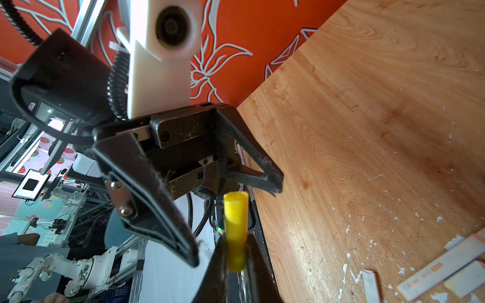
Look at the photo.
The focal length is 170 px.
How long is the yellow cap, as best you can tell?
4 cm.
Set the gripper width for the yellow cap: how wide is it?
1 cm.
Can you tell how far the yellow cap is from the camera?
8 cm.
